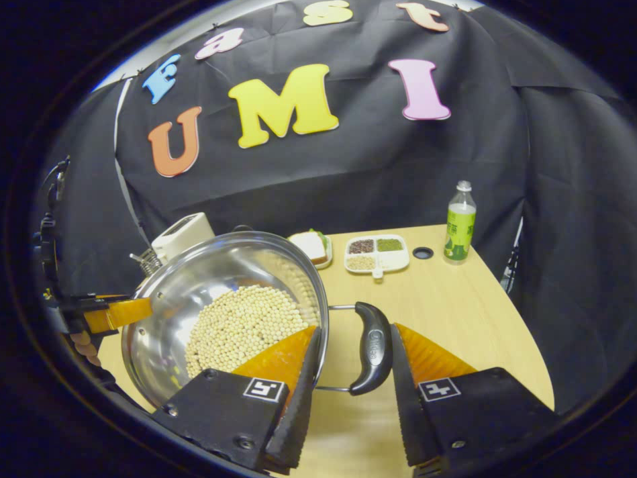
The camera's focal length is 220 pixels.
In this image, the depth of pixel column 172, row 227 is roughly 0.631 metres.
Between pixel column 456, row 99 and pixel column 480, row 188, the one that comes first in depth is pixel column 456, row 99.
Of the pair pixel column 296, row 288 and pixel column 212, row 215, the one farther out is pixel column 212, row 215.
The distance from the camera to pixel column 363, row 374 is 0.099 metres.
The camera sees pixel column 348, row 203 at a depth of 0.763 metres.
